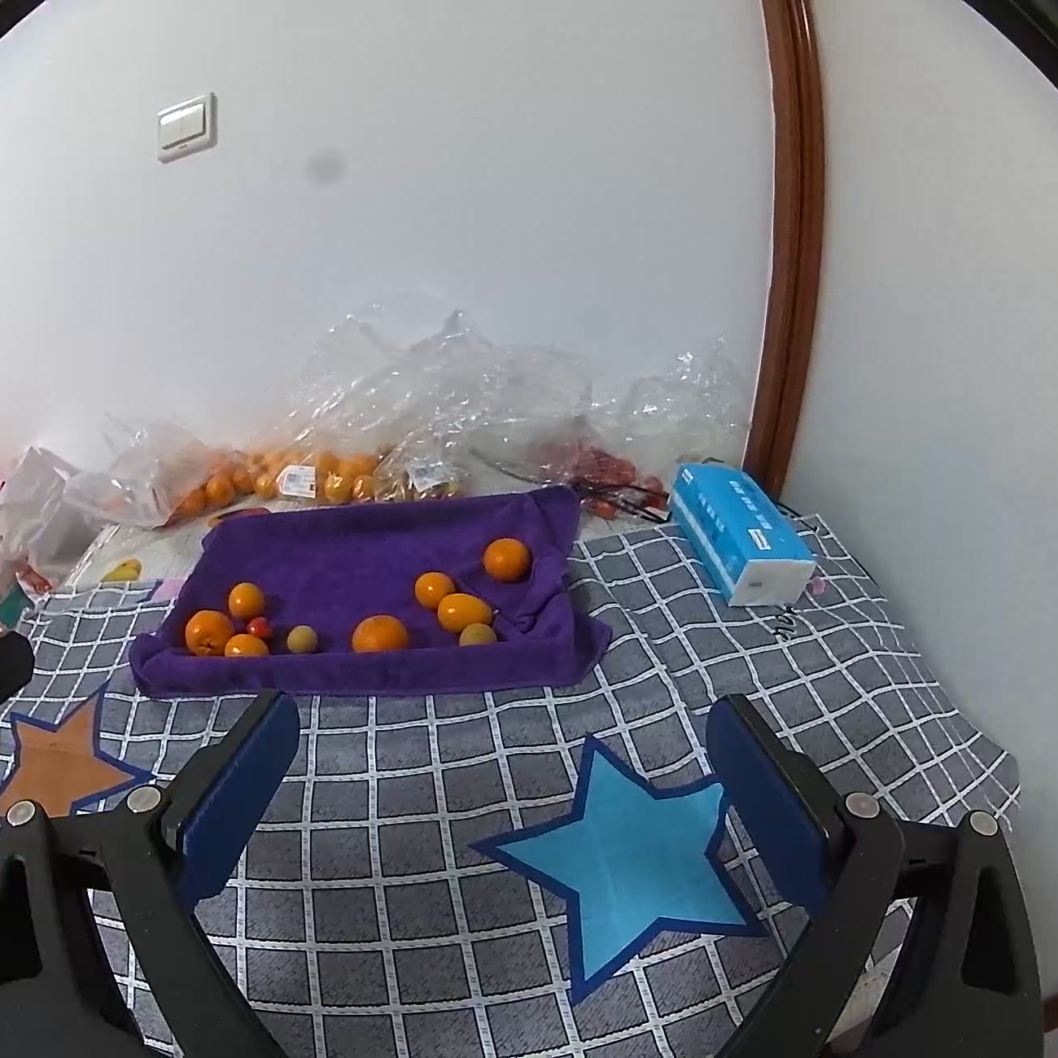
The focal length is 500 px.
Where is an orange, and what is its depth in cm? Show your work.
Position in the image: (378, 633)
Edge pixels: (352, 635), (406, 631)
Size in pixels = sqrt((406 - 352)^2 + (635 - 631)^2) = 54 px
Real size ≈ 4.0 cm
Distance from the camera = focal length * real size / size in pixels = 500 * 4.0 / 54 = 37.0 cm
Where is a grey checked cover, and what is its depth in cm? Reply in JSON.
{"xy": [360, 924], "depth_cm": 20.9}
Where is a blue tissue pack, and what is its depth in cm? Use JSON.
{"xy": [754, 556], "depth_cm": 38.0}
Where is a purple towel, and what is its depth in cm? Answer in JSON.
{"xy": [329, 567], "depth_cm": 46.4}
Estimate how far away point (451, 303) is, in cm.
55.9
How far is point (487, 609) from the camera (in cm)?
38.9
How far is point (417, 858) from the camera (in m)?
0.244
